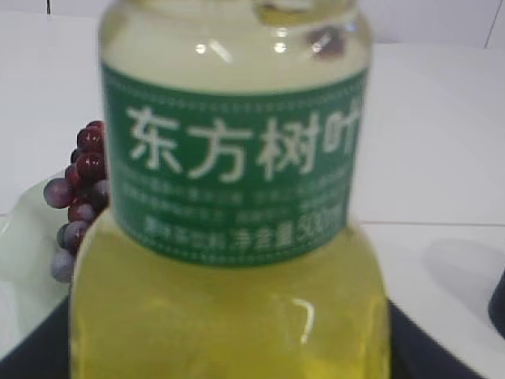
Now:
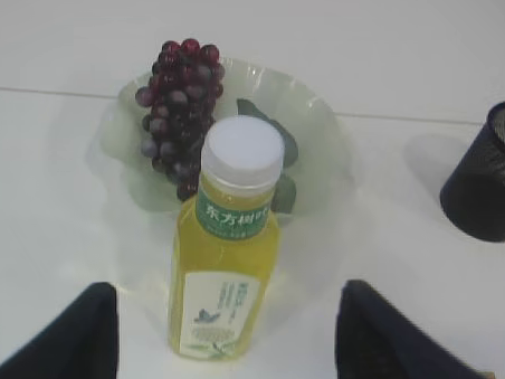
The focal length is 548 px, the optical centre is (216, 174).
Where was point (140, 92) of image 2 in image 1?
[50, 186]
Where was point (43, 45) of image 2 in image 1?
out of view
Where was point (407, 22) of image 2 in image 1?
[380, 128]
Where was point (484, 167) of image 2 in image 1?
out of view
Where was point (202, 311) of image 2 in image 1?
out of view
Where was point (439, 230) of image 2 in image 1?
out of view
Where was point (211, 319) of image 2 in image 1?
out of view
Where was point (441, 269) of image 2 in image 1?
out of view
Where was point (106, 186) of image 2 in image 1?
out of view
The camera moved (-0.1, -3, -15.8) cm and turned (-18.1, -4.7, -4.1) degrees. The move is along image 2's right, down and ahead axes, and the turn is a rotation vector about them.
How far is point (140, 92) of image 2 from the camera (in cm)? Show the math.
Same point in image 1: (50, 186)
Lens distortion: small
Corrected for the turn = (50, 186) rotated by (18.1, 4.7, 4.1) degrees = (98, -1)
Shift in y = -1 - 92 = -93 px
Pixels from centre = -1 - 174 = -175 px
Depth = (focal length * move down - pixels from centre * move ahead) / shift = (548 * (-3) - (-175) * (-15.8)) / (-93) = (-1644 - 2765) / (-93) = -4409 / (-93) = 47.4 cm
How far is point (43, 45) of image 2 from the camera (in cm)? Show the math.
Same point in image 1: out of view, so can't triangulate
Depth: about 62.1 cm
